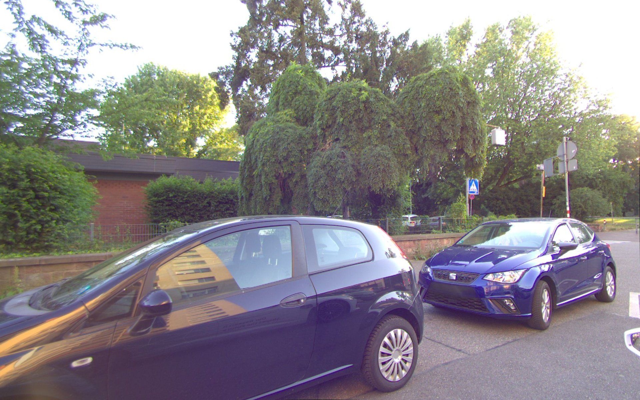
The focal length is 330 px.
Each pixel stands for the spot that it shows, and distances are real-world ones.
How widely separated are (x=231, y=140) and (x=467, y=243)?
4564 centimetres

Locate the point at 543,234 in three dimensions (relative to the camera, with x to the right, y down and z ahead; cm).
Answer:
(323, 45, 481)

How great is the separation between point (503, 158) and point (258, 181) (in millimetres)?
28922

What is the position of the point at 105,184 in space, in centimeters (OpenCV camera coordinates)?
(-970, -79, 1466)

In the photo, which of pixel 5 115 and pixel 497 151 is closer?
pixel 5 115

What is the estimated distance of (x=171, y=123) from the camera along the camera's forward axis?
48137 mm

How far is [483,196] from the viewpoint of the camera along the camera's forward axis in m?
30.9

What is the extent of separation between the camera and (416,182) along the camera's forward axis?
135 feet

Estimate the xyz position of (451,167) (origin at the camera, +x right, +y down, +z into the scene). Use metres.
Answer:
(12.44, -3.21, 31.59)

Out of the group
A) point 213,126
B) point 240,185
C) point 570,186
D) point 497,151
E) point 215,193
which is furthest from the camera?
point 213,126

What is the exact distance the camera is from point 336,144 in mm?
9512

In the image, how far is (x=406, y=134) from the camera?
967 cm

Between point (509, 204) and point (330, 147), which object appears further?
point (509, 204)

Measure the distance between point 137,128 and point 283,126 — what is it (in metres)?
46.5

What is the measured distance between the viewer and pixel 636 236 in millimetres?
18676

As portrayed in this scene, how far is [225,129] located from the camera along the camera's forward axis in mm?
40828

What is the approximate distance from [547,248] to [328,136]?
256 inches

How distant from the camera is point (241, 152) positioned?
10.9 metres

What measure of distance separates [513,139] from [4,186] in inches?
1293

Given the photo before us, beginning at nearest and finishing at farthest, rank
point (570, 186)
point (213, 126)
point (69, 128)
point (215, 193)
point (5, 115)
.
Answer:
point (5, 115) < point (69, 128) < point (215, 193) < point (570, 186) < point (213, 126)

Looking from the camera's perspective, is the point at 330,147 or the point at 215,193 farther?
the point at 215,193

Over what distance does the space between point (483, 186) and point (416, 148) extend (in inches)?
1210

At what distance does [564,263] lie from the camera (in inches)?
188
